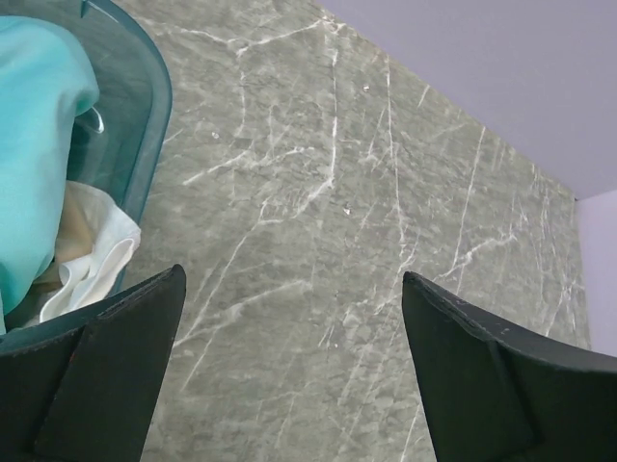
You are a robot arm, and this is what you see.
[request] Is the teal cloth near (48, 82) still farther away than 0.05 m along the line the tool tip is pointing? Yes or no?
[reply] yes
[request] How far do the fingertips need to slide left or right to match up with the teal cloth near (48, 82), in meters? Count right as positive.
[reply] -0.145
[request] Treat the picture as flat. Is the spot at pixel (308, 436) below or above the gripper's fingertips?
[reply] below
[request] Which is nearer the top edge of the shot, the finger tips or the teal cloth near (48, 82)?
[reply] the teal cloth near (48, 82)
